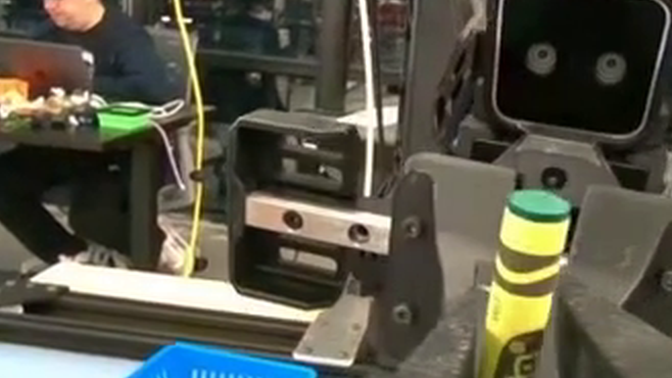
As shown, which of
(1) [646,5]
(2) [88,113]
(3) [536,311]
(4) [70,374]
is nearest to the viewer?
(3) [536,311]

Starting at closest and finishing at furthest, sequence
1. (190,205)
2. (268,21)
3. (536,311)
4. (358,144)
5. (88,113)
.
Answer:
(536,311) < (358,144) < (88,113) < (190,205) < (268,21)

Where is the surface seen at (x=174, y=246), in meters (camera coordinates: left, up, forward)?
(0.547, -0.199, 2.411)

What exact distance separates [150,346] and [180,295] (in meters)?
0.111

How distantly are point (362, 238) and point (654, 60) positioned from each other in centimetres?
9.2

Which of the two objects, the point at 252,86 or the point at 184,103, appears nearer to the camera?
the point at 184,103

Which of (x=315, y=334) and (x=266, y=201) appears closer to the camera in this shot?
(x=266, y=201)

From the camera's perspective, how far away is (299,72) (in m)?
3.369

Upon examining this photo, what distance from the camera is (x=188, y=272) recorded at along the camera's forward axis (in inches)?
90.94

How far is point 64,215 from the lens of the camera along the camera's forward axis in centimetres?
259.6

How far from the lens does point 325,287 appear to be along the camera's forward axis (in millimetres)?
200

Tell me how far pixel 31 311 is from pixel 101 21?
1.965 metres

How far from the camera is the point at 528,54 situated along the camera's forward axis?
169 mm

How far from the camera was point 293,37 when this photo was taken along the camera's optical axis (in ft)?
11.065

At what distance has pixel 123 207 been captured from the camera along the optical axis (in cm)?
225.2

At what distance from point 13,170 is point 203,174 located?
715 millimetres

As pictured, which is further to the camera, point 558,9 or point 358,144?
point 358,144

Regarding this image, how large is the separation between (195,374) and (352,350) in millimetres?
137

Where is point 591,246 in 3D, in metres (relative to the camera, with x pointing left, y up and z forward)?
(-0.059, -0.013, 0.147)

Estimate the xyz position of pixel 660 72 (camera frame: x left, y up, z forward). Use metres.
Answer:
(-0.083, 0.030, 0.158)

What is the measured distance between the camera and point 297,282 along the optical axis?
20.2 cm

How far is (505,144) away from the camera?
0.618ft
